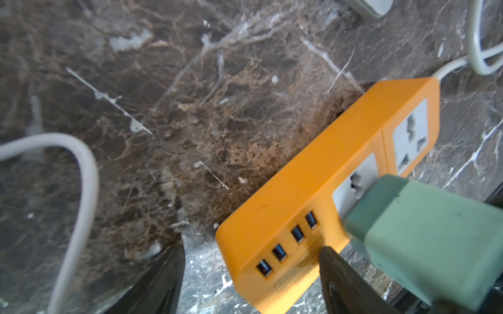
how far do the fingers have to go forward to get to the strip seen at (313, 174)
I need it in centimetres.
1.7 centimetres

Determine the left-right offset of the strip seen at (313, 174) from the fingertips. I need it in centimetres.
3.4 centimetres to the right

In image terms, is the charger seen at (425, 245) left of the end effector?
No

